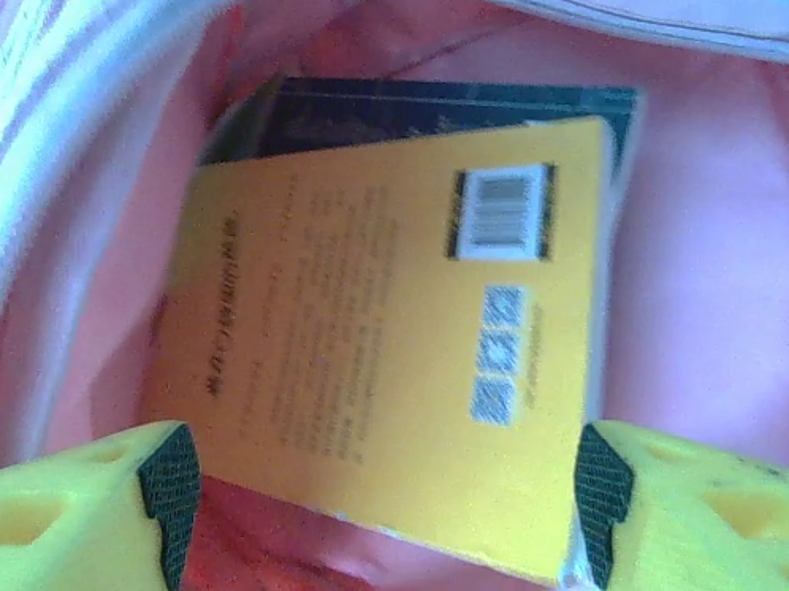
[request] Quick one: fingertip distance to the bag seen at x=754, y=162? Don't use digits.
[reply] Twenty-three centimetres
